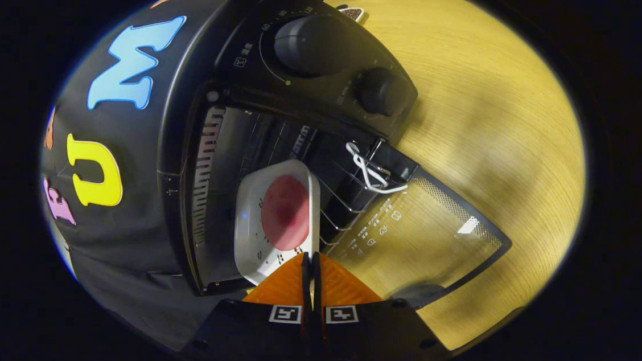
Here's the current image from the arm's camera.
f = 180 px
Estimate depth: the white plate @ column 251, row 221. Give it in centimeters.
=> 20.7 cm
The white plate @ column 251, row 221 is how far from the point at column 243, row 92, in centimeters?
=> 18.0 cm
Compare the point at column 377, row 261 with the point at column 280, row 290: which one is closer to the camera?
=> the point at column 280, row 290
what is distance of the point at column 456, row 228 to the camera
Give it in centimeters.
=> 12.6 cm
